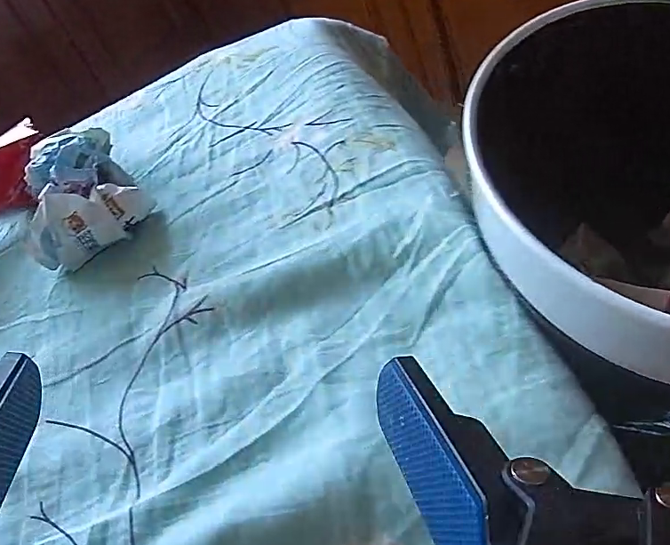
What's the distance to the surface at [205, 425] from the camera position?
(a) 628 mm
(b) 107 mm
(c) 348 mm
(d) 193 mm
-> d
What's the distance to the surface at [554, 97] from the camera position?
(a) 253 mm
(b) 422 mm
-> a
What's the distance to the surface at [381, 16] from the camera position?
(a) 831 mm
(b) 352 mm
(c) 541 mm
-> a
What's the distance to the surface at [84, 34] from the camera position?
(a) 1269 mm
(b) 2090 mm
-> a
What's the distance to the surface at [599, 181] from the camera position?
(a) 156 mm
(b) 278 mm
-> b
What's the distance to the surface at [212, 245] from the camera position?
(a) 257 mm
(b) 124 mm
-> a
